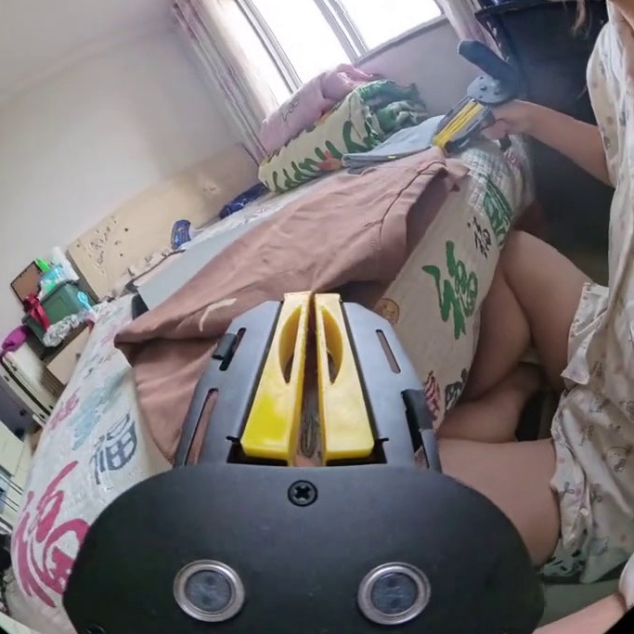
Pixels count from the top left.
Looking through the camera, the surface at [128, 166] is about 84.6 inches away.
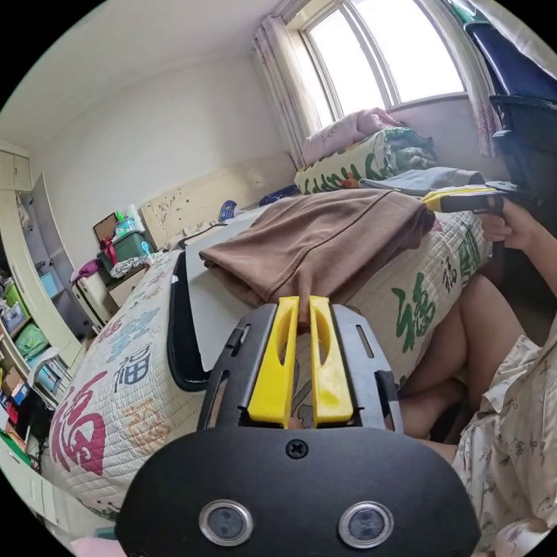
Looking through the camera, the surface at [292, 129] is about 96.0 inches away.
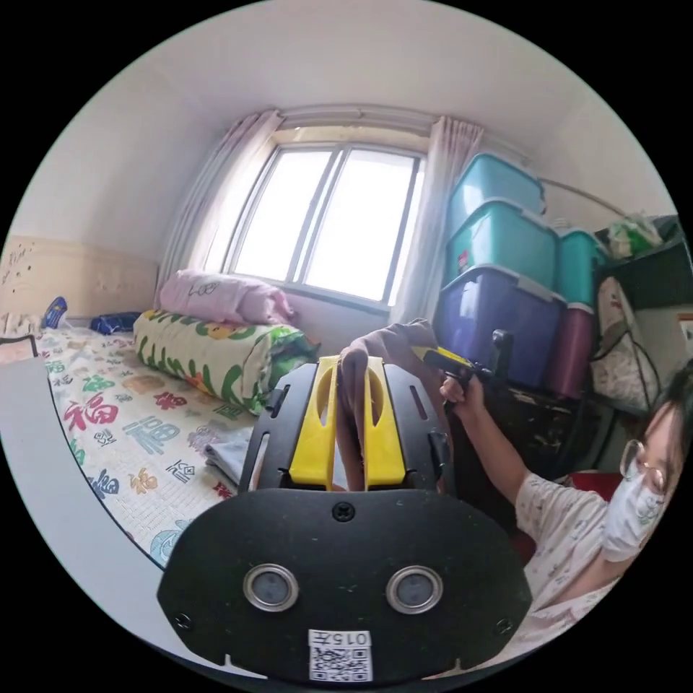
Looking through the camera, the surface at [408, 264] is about 49.9 inches away.
